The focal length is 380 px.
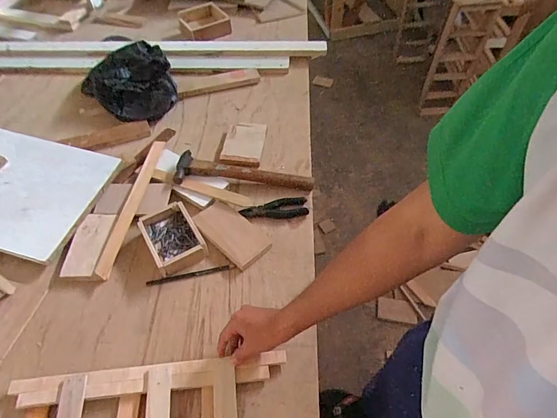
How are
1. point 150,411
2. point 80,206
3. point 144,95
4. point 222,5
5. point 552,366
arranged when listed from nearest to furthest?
point 552,366 → point 150,411 → point 80,206 → point 144,95 → point 222,5

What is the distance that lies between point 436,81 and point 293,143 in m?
1.440

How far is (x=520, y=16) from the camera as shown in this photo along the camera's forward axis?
183.1 centimetres

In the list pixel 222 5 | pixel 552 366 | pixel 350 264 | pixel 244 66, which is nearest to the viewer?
pixel 552 366

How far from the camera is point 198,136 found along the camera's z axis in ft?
3.125

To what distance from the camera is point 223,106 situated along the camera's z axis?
40.28 inches

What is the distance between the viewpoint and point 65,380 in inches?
23.05

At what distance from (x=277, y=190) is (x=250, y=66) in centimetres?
49.2

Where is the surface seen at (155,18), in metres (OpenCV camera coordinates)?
(-0.429, -0.663, 1.317)

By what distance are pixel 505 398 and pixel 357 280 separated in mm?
206

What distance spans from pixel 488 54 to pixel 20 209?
82.97 inches

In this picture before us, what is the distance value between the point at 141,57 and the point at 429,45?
2.089 m

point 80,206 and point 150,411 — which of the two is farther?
point 80,206

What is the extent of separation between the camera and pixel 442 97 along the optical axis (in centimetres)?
210.1

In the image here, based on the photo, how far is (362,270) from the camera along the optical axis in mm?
451

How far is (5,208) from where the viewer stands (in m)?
0.773

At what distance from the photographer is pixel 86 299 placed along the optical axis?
691mm

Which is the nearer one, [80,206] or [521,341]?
[521,341]

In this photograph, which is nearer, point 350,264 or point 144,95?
point 350,264

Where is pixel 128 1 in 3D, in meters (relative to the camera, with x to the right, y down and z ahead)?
(-0.537, -0.741, 1.351)

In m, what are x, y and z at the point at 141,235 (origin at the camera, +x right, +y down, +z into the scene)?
(-0.272, 0.052, 0.751)

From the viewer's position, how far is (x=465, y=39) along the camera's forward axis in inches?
71.80

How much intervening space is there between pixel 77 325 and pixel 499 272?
660 mm
